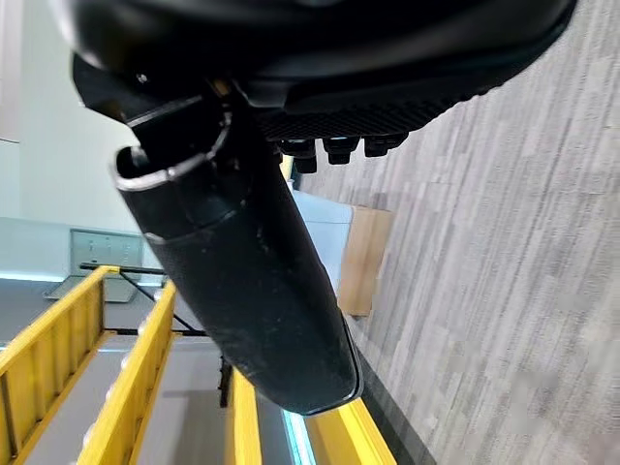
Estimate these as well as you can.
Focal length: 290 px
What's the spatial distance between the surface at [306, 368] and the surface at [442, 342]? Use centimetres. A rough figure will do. As the crow flies, the surface at [306, 368] to the surface at [442, 342] is 95 cm.
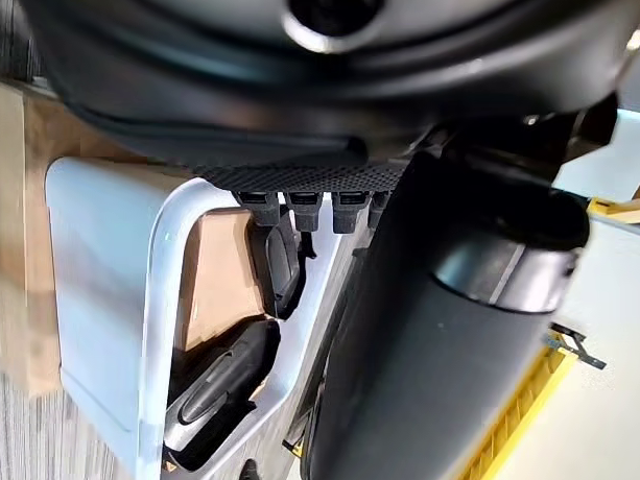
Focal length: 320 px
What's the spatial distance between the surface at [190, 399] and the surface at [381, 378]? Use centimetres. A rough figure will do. As the crow flies, the surface at [190, 399] to the surface at [381, 378] is 49 cm.
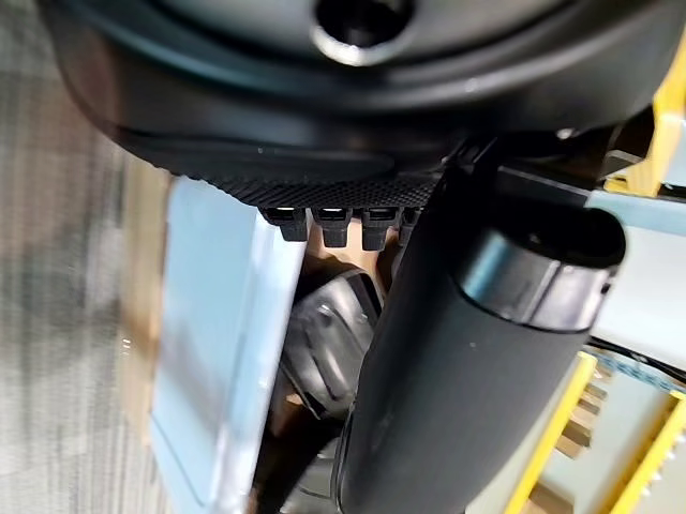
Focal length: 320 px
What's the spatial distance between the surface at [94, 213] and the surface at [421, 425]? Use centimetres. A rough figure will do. As the crow flies, the surface at [94, 213] to the surface at [421, 425] is 62 cm.
